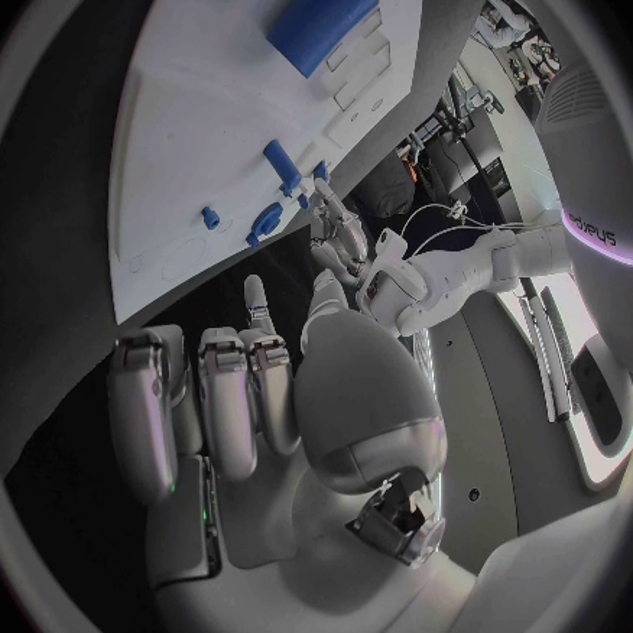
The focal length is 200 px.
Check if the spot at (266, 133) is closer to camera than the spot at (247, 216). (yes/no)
yes
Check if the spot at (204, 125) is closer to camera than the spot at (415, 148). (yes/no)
yes
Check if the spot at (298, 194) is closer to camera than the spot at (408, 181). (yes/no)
yes
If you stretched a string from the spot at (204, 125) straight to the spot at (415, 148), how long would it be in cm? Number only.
168.6
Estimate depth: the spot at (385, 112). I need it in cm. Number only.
25.8
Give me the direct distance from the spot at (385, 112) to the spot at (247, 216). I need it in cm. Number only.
28.4
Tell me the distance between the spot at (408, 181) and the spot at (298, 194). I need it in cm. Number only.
138.0
